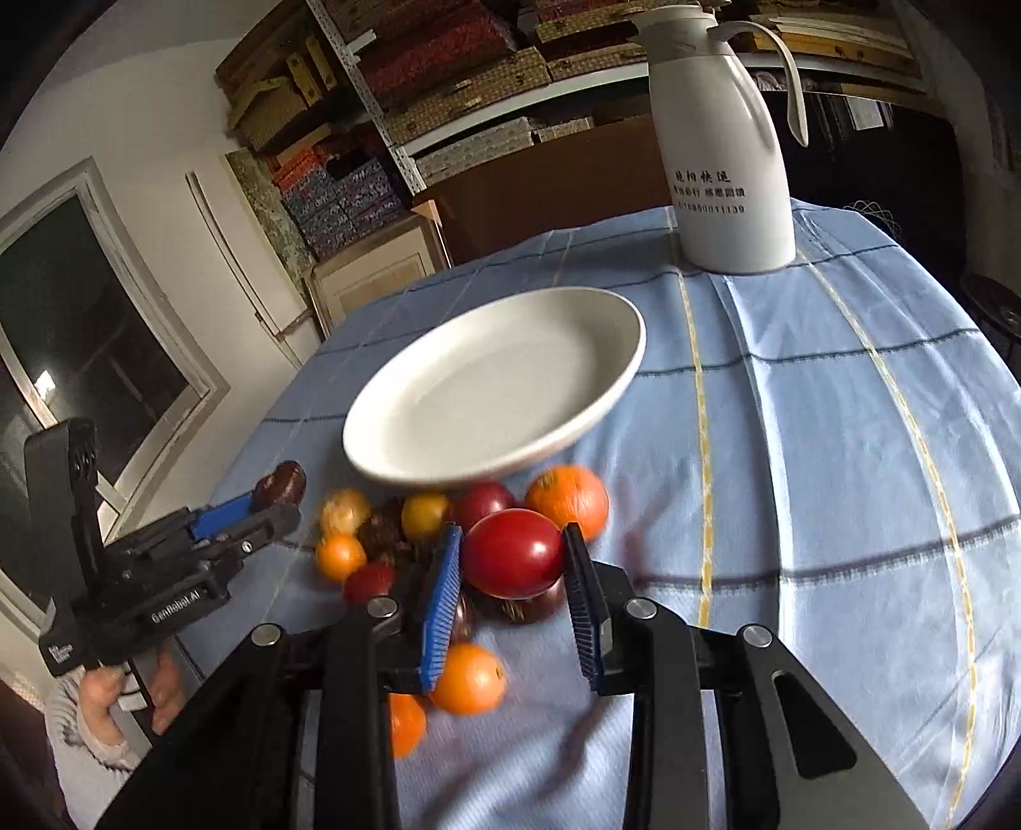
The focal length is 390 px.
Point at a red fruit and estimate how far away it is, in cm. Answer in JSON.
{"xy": [514, 552], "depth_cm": 10.9}
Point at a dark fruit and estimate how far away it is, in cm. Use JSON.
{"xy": [284, 481], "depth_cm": 19.0}
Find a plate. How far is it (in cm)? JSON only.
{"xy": [408, 408], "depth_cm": 35.9}
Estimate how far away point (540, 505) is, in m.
0.20
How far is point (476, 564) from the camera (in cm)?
11.2
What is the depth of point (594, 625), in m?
0.07
